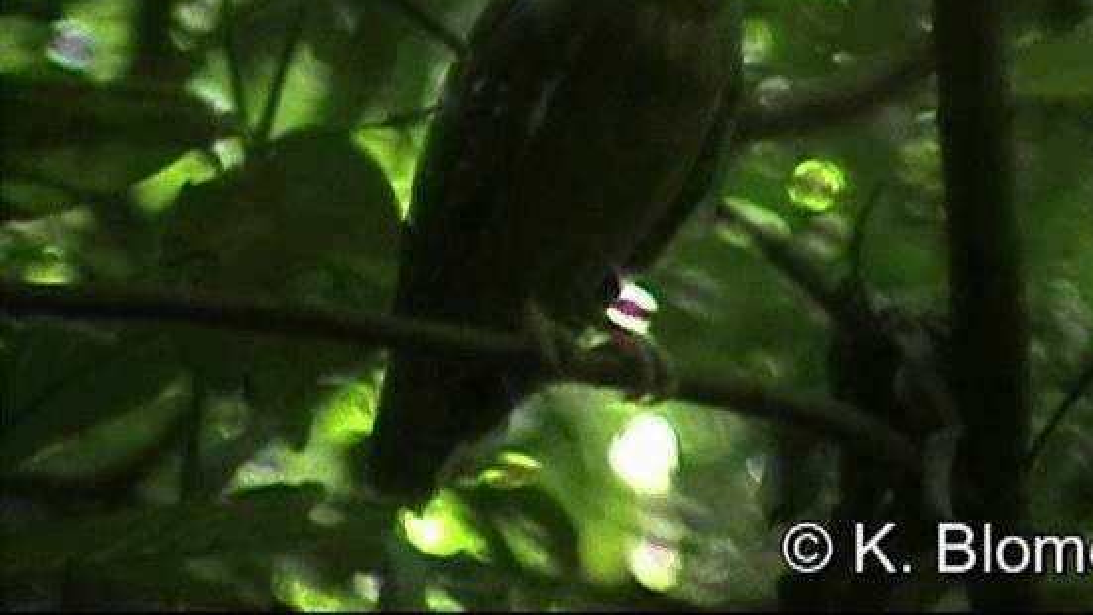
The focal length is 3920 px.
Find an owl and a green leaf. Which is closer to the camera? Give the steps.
Owl: at (560, 139), depth ≈ 152.1 cm
Green leaf: at (286, 258), depth ≈ 131.4 cm
Depths: 131.4 < 152.1
Closer: green leaf
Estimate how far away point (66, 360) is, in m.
1.27
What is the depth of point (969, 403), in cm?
129.6
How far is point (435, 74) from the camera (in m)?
1.34
